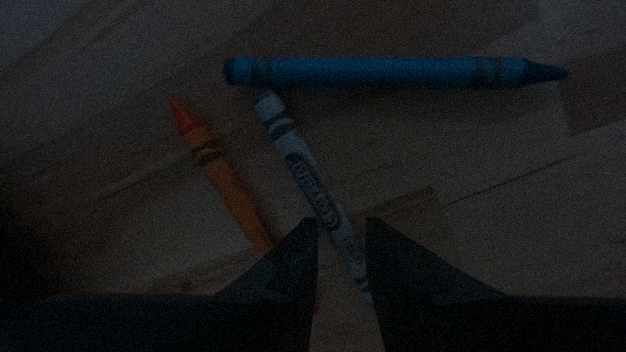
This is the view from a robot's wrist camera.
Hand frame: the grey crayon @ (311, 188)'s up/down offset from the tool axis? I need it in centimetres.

1.8 centimetres up

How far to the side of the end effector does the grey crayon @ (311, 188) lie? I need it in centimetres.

1.1 centimetres to the left

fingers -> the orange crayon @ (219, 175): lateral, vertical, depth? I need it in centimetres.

4.3 centimetres to the left, then 2.0 centimetres up, then 0.5 centimetres forward

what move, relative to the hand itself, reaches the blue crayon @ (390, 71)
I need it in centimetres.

1.0 centimetres to the right, then 5.3 centimetres up, then 0.6 centimetres back

